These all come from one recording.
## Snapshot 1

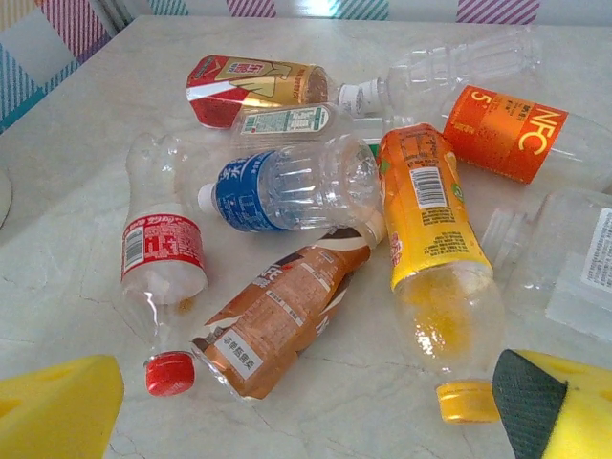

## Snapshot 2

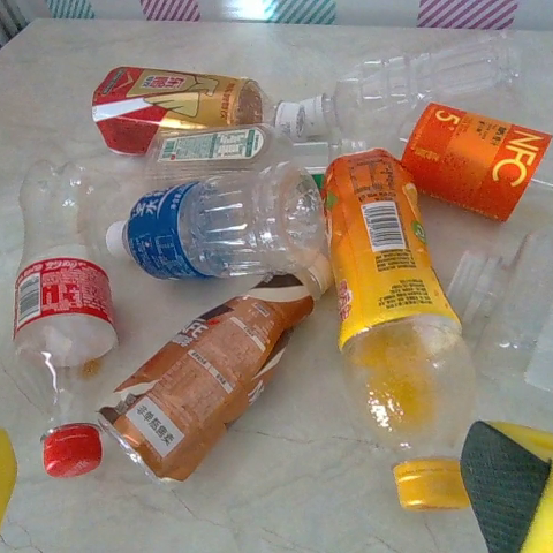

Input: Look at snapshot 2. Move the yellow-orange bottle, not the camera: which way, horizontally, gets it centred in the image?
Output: Left
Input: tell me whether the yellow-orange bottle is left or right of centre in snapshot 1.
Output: Right
